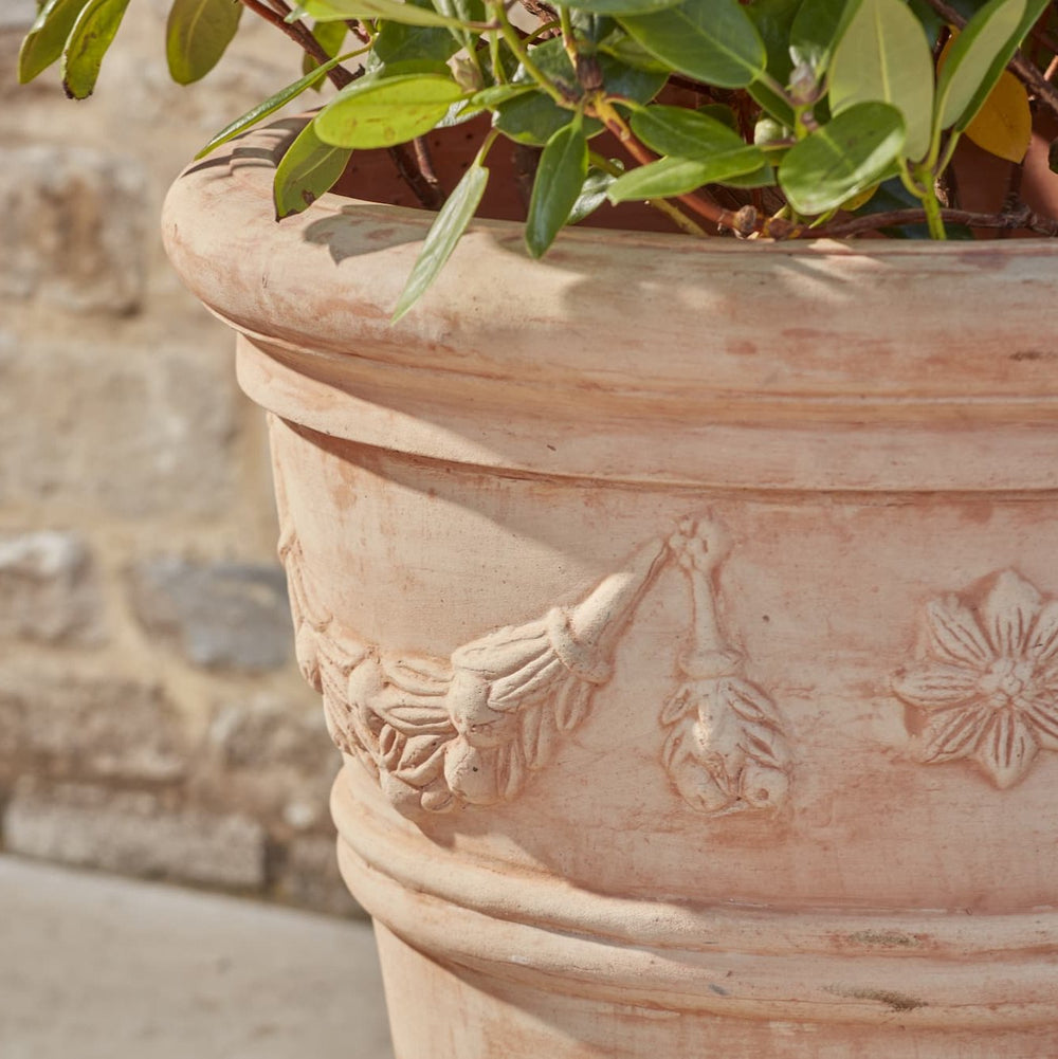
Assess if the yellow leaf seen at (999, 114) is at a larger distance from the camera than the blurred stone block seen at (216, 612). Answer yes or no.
No.
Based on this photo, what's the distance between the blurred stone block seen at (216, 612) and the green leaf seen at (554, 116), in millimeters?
Approximately 908 millimeters.
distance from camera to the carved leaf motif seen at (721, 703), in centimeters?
Approximately 94.6 centimeters.
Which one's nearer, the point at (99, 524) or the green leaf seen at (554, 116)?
The green leaf seen at (554, 116).
